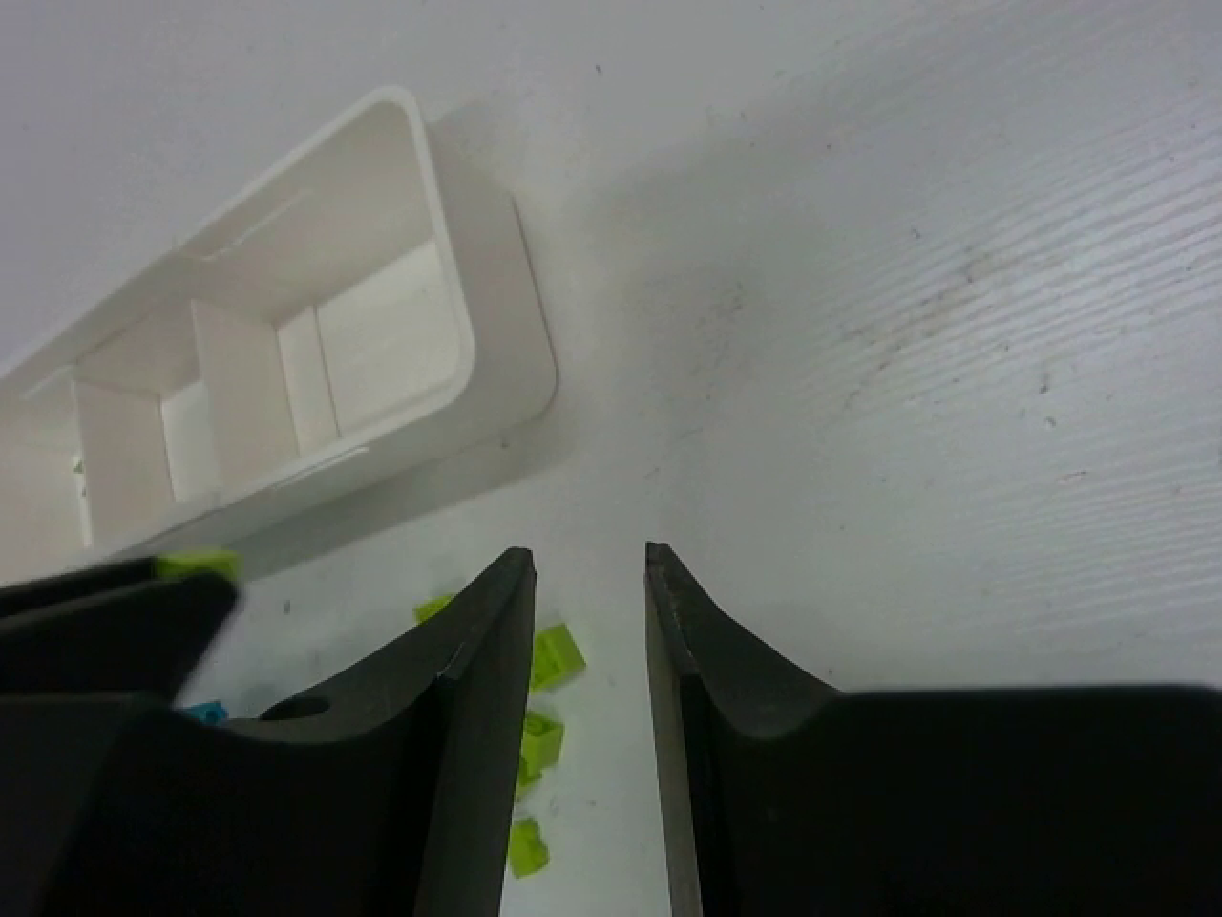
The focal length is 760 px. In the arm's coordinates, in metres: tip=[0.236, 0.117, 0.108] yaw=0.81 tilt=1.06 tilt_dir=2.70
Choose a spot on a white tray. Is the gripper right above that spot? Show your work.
White tray: pixel (346, 329)
Going straight down, the gripper lands at: (741, 553)
Gap right in the picture ≈ -0.159 m
Gap up in the picture ≈ 0.089 m
Picture right, in the arm's axes = (cos(yaw), sin(yaw)) = (cos(0.81), sin(0.81)) = (0.689, 0.724)
Picture up, in the arm's axes = (-sin(yaw), cos(yaw)) = (-0.724, 0.689)
Move = gap right × picture right + gap up × picture up = -0.159 × (0.689, 0.724) + 0.089 × (-0.724, 0.689) = (-0.174, -0.054) m
Target = tip + move = (0.236, 0.117) + (-0.174, -0.054) = (0.062, 0.063) m
Distance to move = √((-0.174)² + (-0.054)²) = 0.182 m
Lined up (within 0.02 m)? 0.182 ≥ 0.02, so no
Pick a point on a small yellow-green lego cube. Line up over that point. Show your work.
Small yellow-green lego cube: pixel (527, 851)
Going straight down, the gripper lands at: (741, 553)
Gap right in the picture ≈ -0.076 m
Gap up in the picture ≈ -0.099 m
Picture right, in the arm's axes = (cos(yaw), sin(yaw)) = (cos(0.81), sin(0.81)) = (0.689, 0.724)
Picture up, in the arm's axes = (-sin(yaw), cos(yaw)) = (-0.724, 0.689)
Move = gap right × picture right + gap up × picture up = -0.076 × (0.689, 0.724) + (-0.099) × (-0.724, 0.689) = (0.019, -0.123) m
Target = tip + move = (0.236, 0.117) + (0.019, -0.123) = (0.255, -0.006) m
Distance to move = √(0.019² + (-0.123)²) = 0.124 m
Lined up before moving (within 0.02 m)? 0.124 ≥ 0.02, so no
